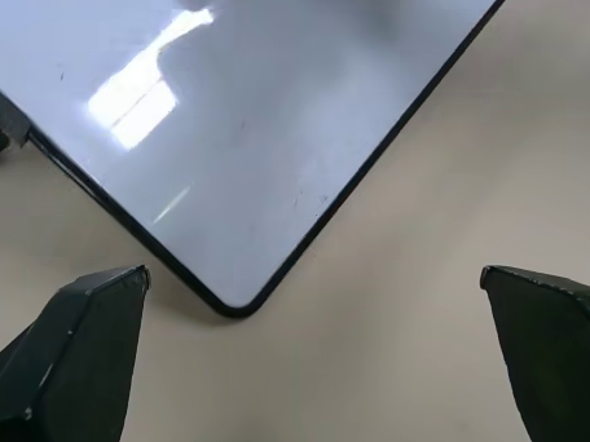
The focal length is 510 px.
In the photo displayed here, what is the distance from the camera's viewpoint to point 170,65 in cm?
19.3

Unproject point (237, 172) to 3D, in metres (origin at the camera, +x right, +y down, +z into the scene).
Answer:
(-0.023, -0.019, 0.200)

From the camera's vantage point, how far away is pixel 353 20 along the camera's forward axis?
0.23m

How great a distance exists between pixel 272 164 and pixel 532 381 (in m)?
0.14

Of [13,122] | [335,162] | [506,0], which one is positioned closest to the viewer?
[13,122]

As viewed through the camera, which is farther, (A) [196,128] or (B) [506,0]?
(B) [506,0]

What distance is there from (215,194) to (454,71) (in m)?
0.15

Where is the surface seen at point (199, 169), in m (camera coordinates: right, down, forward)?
(-0.036, -0.019, 0.193)

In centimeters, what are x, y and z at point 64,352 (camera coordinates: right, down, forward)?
(-2.9, 1.7, 6.3)

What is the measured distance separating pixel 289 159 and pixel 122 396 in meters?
0.14

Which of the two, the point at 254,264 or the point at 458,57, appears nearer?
the point at 254,264

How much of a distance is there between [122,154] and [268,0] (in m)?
0.09

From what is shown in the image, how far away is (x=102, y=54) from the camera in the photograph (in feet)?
0.60

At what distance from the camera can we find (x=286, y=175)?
209 millimetres

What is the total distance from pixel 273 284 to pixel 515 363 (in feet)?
0.39

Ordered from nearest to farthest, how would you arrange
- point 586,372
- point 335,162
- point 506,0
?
point 586,372
point 335,162
point 506,0

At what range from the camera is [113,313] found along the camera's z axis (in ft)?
0.26

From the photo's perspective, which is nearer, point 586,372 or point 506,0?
point 586,372

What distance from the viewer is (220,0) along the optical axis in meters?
0.20

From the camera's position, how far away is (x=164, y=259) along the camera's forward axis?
0.18m

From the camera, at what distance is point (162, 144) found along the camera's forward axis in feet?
0.62

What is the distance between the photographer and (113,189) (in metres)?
0.18

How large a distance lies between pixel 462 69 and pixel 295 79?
104 mm
